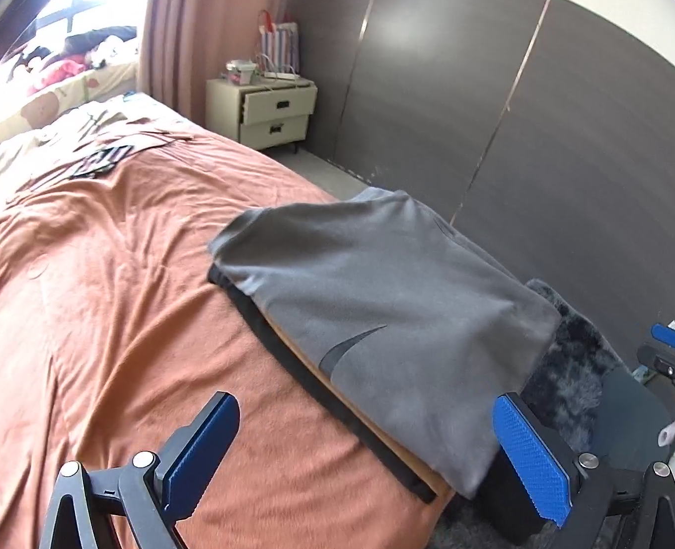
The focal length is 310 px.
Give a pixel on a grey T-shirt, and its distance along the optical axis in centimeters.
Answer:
[391,318], 28.3 centimeters

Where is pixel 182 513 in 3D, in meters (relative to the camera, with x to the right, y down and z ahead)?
(-0.047, 0.066, 0.059)

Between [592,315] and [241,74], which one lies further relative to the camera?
[241,74]

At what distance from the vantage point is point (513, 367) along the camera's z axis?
0.262 metres

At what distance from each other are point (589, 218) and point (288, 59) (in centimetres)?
158.6

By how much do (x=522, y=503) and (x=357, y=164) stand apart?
60.24 inches

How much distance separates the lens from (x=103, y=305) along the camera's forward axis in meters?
0.315

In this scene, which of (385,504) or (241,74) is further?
(241,74)

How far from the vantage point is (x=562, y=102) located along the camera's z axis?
72.1 centimetres

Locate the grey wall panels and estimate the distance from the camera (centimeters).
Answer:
(560, 134), 78.1 centimeters

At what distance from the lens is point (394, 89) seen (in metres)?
1.159

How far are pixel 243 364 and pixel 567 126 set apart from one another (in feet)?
3.831

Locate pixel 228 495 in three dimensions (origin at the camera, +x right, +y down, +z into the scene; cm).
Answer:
(-9.8, 18.3, 19.8)

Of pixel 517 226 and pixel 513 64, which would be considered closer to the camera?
pixel 513 64

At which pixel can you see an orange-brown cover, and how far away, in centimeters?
(113, 308), 31.0 centimeters

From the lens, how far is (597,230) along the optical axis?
80.9cm

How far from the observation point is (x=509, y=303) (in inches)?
12.58

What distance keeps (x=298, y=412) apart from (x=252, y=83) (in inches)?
56.66

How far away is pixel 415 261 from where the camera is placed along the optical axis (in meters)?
0.344

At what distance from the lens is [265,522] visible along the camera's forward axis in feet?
0.617
